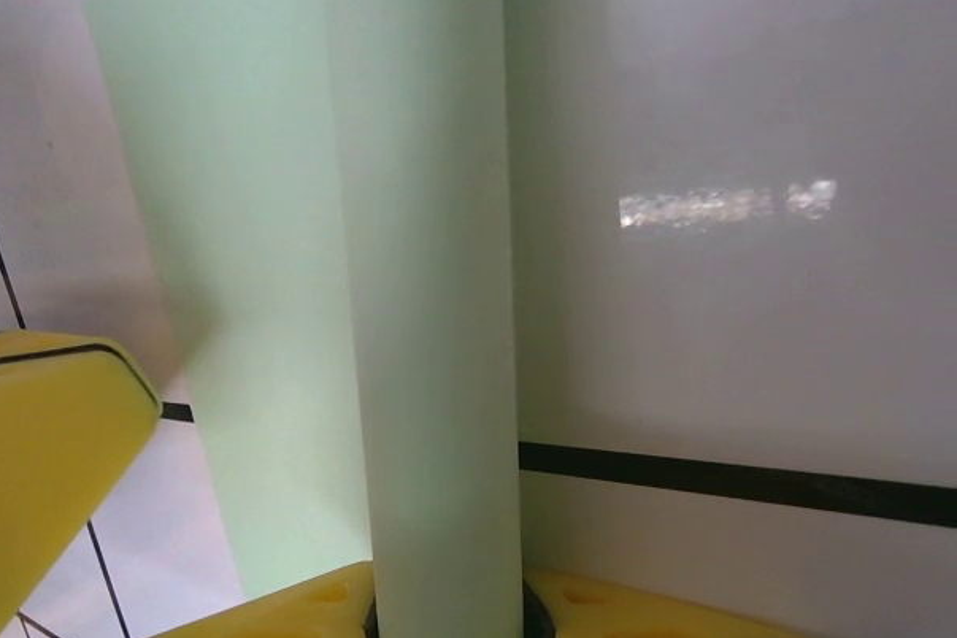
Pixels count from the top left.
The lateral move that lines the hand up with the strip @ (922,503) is 1.6 inches to the right.
